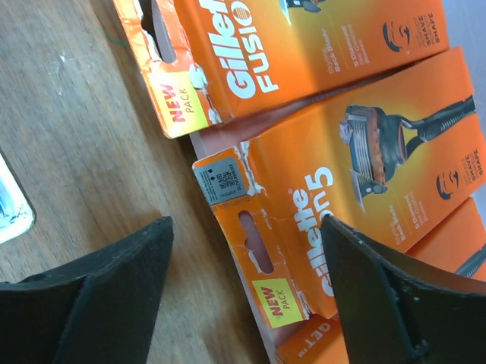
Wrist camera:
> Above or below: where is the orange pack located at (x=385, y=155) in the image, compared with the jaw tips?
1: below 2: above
2
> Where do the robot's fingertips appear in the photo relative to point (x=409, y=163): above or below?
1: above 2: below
2
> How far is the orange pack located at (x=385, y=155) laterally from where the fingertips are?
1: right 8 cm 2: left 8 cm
1
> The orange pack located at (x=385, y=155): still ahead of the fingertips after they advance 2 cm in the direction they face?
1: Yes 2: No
1
